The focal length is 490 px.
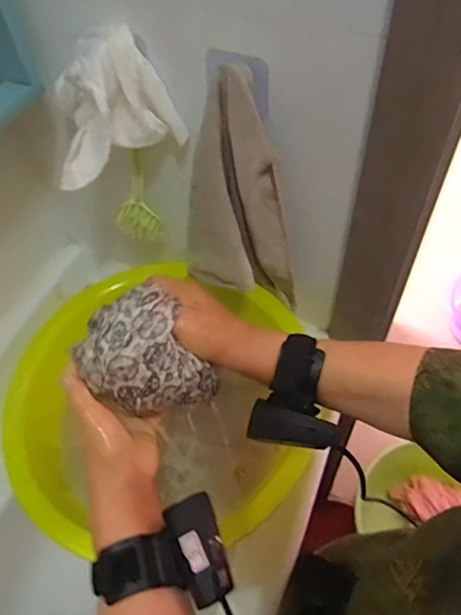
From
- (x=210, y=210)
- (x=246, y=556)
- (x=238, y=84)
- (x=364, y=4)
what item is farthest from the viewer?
(x=246, y=556)

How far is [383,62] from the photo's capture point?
1.187 ft

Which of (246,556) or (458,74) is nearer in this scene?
(458,74)

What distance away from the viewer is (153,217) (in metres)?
0.56

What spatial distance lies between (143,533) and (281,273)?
300 millimetres

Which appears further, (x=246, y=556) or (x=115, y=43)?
(x=246, y=556)

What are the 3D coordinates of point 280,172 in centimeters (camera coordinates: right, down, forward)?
(4.6, -12.6, 45.1)

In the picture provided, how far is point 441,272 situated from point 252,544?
179.4cm

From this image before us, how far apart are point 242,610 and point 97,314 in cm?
36.8

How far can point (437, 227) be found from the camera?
2.10m

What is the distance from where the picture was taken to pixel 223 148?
440mm

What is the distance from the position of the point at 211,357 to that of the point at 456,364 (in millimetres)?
184

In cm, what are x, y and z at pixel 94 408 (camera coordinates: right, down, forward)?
(-10.6, 7.8, 38.7)

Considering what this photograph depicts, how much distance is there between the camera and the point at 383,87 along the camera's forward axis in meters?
0.38

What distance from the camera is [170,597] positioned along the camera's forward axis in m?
0.35

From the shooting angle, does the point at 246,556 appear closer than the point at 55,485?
No

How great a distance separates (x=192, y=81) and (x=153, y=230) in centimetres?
18.3

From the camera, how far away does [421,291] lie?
214.5 centimetres

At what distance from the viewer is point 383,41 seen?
0.35 meters

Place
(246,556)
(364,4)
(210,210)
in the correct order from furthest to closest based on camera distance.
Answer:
(246,556), (210,210), (364,4)

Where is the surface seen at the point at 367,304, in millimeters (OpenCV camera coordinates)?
(160, -4, 577)

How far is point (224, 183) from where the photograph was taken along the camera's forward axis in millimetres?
462

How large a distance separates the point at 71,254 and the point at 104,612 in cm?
47.5
